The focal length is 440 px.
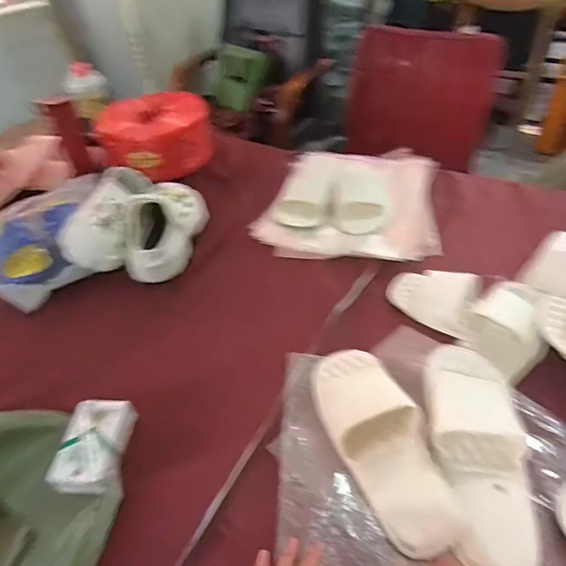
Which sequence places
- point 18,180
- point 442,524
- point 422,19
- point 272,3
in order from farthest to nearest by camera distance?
point 422,19 → point 272,3 → point 18,180 → point 442,524

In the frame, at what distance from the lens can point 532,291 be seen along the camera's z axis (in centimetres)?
67.4

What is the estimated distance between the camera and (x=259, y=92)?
174.3cm

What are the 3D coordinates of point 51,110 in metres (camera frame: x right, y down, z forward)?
(-0.508, -0.378, 0.965)

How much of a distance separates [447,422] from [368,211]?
0.45 metres

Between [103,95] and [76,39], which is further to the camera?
[76,39]

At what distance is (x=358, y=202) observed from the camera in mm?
867

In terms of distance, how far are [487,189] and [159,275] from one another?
0.69 meters

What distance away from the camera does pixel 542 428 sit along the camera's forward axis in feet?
1.80

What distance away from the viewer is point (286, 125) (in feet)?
5.38

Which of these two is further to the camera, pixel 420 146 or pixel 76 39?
pixel 420 146

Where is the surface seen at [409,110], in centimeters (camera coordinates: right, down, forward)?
(60.6, -82.8, 211.8)

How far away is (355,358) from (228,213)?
0.51 metres

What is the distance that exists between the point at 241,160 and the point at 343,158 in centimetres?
27.4

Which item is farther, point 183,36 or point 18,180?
point 183,36

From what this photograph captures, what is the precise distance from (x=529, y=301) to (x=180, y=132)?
2.640ft

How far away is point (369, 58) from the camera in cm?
196.9

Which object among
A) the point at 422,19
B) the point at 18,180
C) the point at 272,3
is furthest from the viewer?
the point at 422,19

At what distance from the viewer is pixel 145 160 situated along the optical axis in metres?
1.00

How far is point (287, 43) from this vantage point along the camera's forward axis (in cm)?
178.5

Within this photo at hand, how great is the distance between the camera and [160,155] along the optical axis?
1.02 metres

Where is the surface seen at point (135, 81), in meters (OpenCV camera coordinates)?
(-0.592, -0.813, 1.772)

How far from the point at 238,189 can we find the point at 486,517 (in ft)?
2.72
